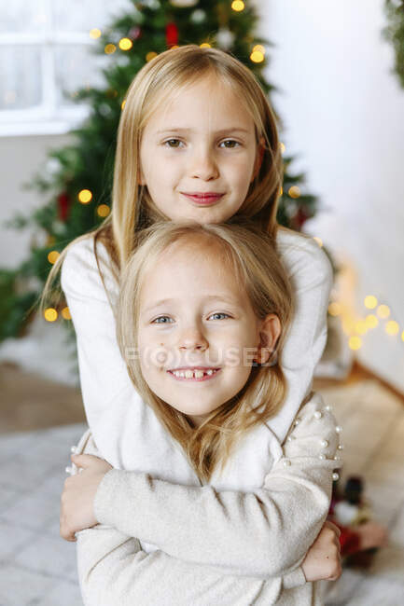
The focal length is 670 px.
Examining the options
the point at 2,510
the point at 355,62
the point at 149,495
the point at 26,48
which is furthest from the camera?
the point at 26,48

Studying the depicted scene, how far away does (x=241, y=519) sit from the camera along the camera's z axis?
3.04 feet

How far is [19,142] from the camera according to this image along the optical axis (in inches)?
159

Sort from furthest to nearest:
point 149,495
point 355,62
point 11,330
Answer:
point 355,62
point 11,330
point 149,495

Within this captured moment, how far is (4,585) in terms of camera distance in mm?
1857

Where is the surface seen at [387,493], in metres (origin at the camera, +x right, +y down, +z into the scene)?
(0.63, 0.65, 2.28)

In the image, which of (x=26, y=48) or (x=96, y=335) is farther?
(x=26, y=48)

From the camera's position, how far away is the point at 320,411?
3.62ft

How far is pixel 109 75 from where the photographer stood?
2.16 metres

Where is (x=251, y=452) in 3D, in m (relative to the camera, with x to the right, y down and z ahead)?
(0.08, 0.23, 1.05)

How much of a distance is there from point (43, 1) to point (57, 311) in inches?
96.9

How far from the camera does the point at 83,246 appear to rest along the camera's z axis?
1.15 metres

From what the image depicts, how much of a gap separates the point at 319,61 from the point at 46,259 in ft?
6.88

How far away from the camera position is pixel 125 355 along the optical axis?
1052 millimetres

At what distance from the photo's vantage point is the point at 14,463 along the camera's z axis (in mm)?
2469

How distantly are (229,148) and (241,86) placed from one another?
100 mm

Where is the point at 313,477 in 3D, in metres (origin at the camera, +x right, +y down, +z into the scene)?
(0.17, 0.26, 1.01)

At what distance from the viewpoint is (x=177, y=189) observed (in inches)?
42.2

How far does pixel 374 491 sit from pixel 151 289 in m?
1.60

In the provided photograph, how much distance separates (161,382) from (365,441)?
182cm

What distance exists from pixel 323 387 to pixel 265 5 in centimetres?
246

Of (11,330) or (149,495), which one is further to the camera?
(11,330)

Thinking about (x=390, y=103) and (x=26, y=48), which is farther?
(x=26, y=48)
